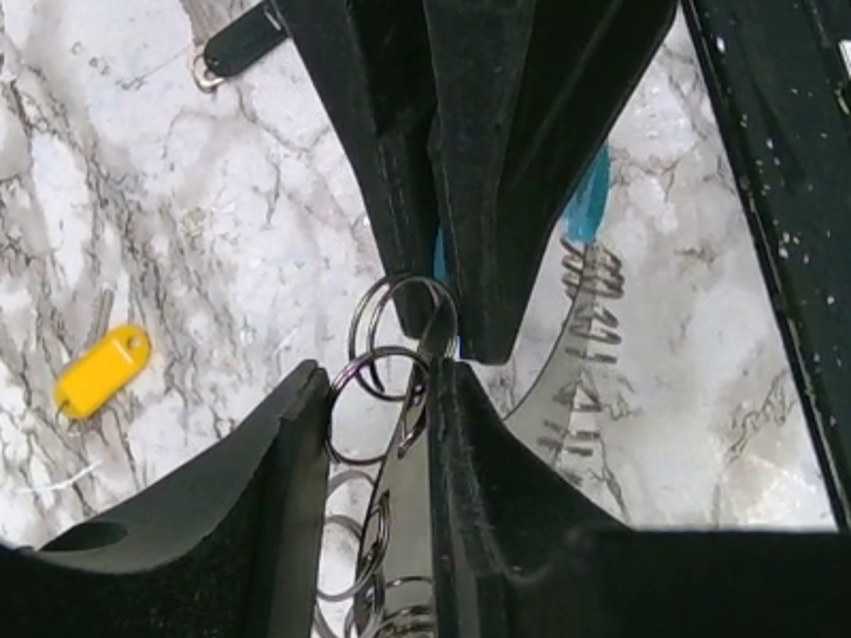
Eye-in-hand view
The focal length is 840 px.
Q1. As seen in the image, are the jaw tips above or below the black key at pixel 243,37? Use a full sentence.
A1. The jaw tips appear below the black key at pixel 243,37 in the image.

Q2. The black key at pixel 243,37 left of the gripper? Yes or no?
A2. Yes.

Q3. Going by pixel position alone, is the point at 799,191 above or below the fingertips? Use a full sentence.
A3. In the shot, the point at 799,191 is above the fingertips.

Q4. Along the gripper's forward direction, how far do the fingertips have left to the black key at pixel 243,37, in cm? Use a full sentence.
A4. Looking down the gripper's axis, the fingertips are behind the black key at pixel 243,37 by 24.7 centimeters.

